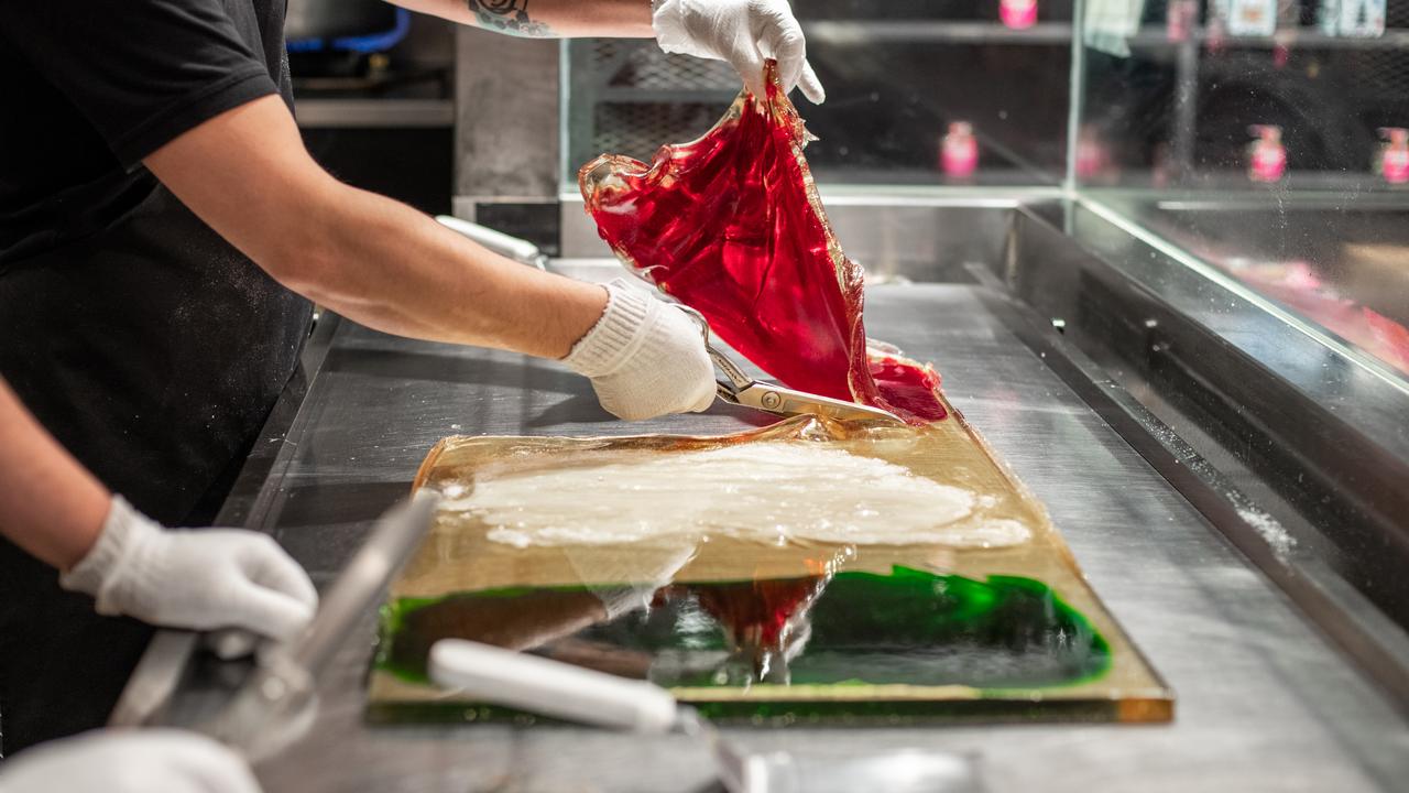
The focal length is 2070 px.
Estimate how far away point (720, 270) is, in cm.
166.6
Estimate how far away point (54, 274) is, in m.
1.566
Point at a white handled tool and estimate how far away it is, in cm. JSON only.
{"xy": [552, 687], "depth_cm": 114.3}
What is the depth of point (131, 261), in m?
1.589
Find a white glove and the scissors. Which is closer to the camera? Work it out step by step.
White glove: pixel (195, 578), depth ~ 122.8 cm
Scissors: pixel (778, 394), depth ~ 161.6 cm
Comparison: 122.8 < 161.6
Closer: white glove
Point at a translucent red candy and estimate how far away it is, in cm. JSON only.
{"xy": [755, 254], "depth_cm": 165.6}
